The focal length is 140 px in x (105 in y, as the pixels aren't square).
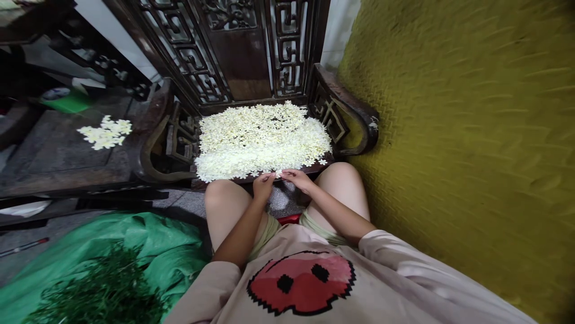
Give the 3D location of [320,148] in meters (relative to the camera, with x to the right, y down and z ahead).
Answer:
(0.153, -0.078, 0.588)

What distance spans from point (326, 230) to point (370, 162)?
0.973ft

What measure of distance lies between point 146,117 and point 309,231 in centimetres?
63.0

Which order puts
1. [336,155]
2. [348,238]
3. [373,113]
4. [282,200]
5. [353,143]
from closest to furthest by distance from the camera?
[348,238] < [373,113] < [353,143] < [336,155] < [282,200]

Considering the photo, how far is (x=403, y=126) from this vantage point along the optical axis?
308 millimetres

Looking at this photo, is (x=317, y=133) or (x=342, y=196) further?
(x=317, y=133)

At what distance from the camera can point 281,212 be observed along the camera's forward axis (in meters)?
0.81

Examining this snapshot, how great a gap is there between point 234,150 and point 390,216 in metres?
0.56

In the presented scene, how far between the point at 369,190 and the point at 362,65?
0.53 m

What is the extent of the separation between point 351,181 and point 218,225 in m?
0.40

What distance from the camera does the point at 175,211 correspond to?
2.746 ft

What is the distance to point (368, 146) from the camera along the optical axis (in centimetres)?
38.6

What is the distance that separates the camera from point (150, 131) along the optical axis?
1.219 ft

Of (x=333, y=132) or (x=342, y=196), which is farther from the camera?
(x=333, y=132)

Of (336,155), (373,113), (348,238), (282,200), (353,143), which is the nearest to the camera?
(348,238)

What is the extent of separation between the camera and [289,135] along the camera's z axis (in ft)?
1.99

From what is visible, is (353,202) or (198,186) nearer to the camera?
(353,202)

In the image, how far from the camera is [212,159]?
51.8 cm

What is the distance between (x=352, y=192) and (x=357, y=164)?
175mm

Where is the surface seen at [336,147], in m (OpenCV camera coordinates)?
(0.220, -0.084, 0.590)

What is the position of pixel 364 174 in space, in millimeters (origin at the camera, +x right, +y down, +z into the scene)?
(282, 58, 495)

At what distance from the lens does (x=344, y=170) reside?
17.38 inches

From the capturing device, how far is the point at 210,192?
40.3 centimetres
